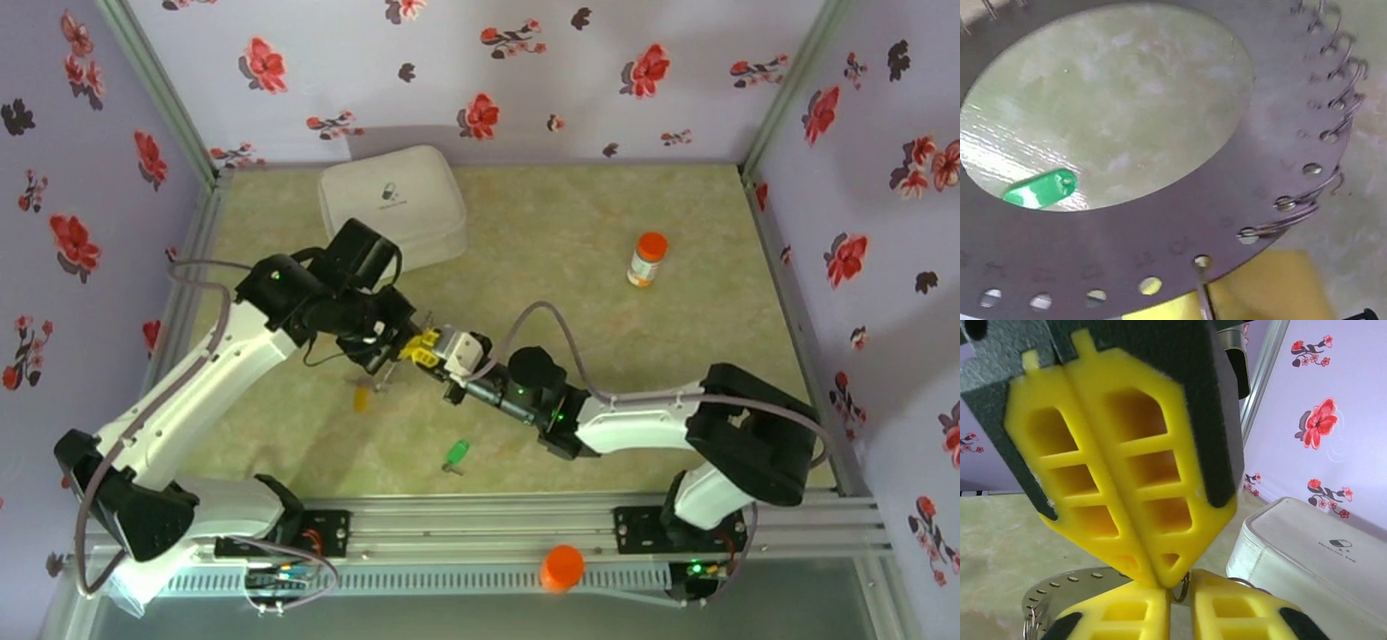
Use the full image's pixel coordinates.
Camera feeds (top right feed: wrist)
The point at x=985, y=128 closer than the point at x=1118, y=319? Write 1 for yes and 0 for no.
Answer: 1
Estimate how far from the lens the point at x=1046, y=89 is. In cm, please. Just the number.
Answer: 28.4
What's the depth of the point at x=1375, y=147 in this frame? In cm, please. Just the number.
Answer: 42.4
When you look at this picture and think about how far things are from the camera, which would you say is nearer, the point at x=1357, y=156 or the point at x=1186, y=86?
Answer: point at x=1186, y=86
